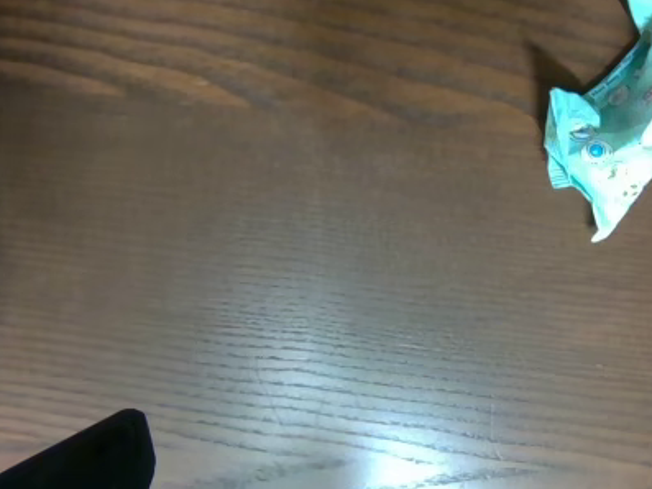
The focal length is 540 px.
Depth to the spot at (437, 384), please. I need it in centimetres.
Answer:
approximately 28 centimetres
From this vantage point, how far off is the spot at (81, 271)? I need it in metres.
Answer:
approximately 0.29 metres
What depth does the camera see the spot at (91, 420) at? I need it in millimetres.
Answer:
approximately 301 millimetres
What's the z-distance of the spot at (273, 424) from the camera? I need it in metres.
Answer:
approximately 0.29 metres
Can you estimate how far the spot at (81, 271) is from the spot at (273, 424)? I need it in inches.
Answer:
approximately 5 inches
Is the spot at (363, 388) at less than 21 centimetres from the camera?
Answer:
no
